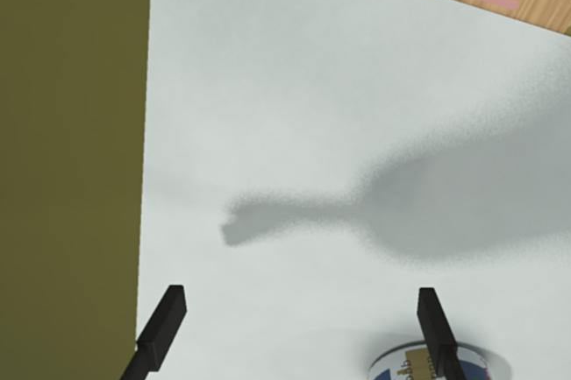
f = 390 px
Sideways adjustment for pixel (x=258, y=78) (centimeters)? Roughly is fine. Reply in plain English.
The lateral offset of pixel (x=258, y=78) from the gripper fingertips is 2 cm left.

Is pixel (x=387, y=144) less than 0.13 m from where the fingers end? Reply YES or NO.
YES.

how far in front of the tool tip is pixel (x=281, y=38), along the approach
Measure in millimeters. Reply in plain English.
The fingertips would come level with pixel (x=281, y=38) after a forward move of 17 mm.

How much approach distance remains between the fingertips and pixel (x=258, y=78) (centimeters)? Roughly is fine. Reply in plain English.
Moving straight along its axis, the tool tip reaches the level of pixel (x=258, y=78) after 2 cm.

